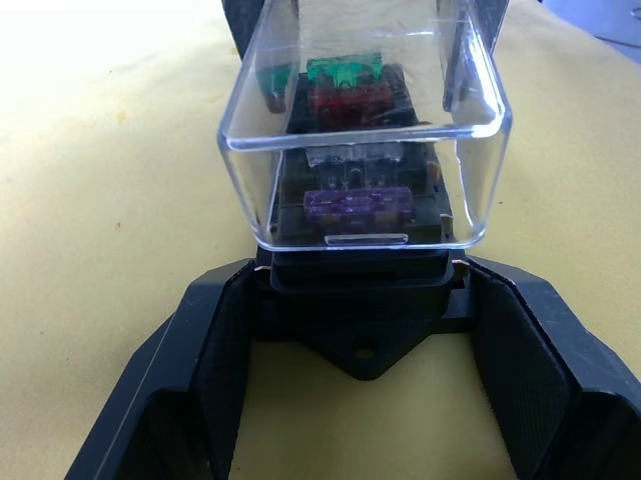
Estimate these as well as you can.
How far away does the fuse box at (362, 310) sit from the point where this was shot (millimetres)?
roughly 81 mm

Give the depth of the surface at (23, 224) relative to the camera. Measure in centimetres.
roughly 13.0 cm

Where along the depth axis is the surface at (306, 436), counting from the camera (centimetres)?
roughly 8.2 cm

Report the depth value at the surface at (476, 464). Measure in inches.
roughly 3.0 in

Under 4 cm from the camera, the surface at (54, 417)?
no

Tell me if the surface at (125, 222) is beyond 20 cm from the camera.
no

